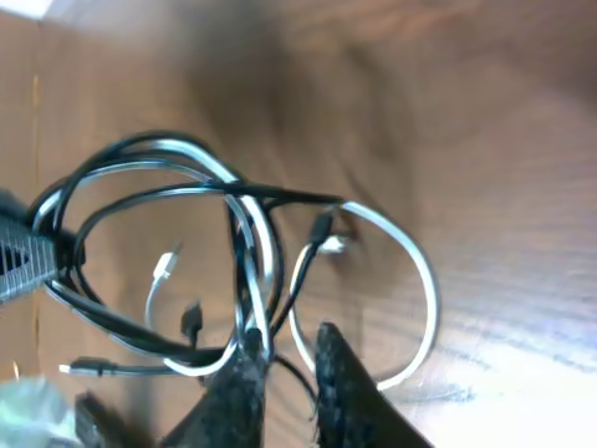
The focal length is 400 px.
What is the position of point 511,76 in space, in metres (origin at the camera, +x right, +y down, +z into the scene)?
(0.097, -0.067, 0.186)

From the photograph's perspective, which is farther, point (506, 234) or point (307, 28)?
point (307, 28)

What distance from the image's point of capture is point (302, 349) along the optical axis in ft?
0.934

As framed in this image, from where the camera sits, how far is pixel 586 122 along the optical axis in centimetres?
16.6

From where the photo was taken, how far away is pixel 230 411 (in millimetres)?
61

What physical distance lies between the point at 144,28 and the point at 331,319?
0.414 m

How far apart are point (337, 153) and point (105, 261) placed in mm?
450

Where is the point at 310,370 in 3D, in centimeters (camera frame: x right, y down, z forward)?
(0.8, 10.1, 27.9)

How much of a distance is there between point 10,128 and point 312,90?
89.3 centimetres

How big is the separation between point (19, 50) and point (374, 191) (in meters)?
1.012

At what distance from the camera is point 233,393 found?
6.6 cm

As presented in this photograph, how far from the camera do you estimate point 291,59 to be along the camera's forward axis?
0.288m

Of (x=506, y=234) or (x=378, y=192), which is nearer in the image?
(x=506, y=234)

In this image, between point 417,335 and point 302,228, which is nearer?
point 417,335

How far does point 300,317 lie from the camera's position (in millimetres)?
286

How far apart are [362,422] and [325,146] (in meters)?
0.223

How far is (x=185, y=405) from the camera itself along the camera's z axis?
40.7cm

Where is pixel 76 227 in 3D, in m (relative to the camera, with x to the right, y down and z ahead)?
(-0.382, 0.005, 0.675)

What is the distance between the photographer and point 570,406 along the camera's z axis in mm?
172

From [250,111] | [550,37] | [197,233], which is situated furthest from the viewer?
[197,233]

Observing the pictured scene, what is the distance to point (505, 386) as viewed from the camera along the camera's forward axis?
0.622ft

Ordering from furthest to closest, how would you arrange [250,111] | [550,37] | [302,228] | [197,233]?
[197,233], [250,111], [302,228], [550,37]

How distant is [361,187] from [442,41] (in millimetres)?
88
